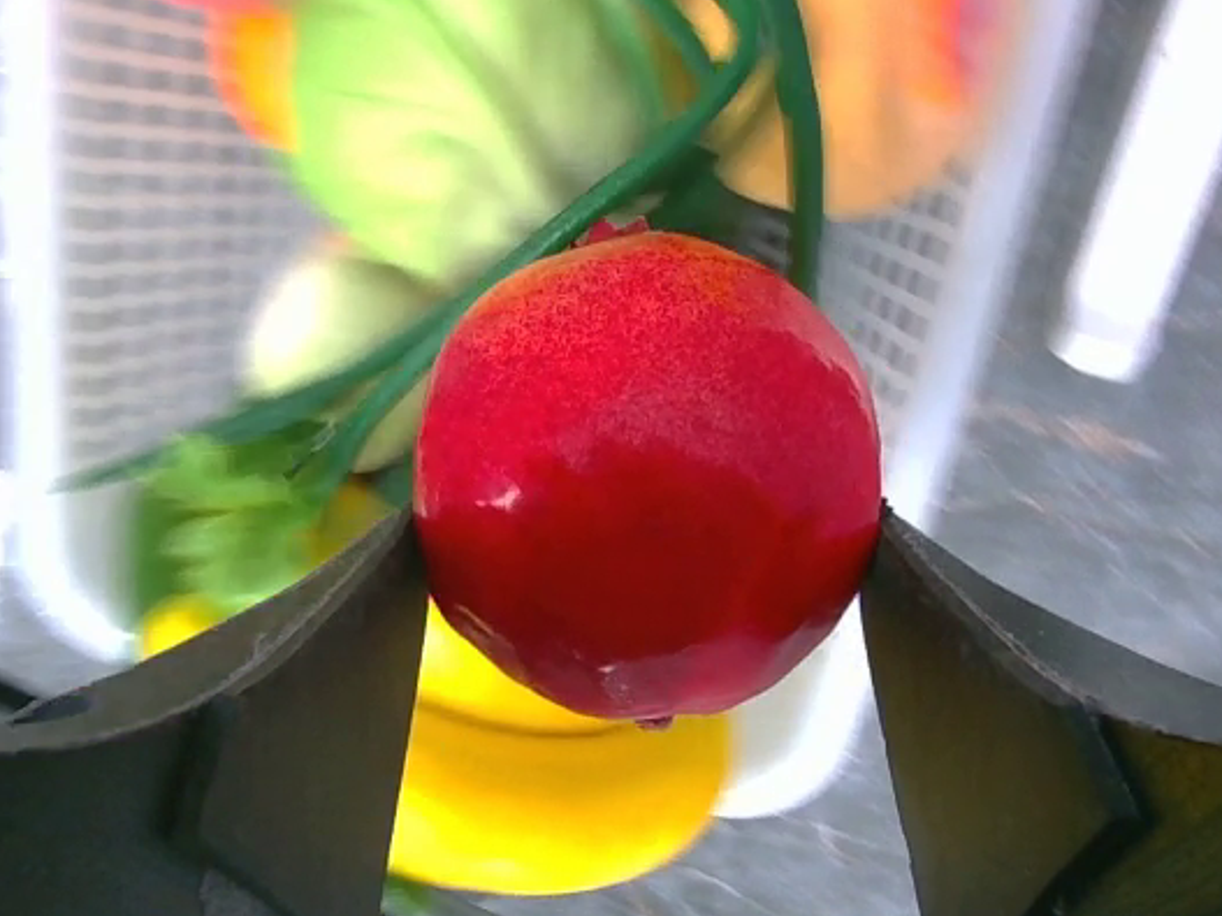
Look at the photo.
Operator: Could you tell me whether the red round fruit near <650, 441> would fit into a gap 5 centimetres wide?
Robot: no
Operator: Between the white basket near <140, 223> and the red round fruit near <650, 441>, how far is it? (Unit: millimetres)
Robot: ~233 millimetres
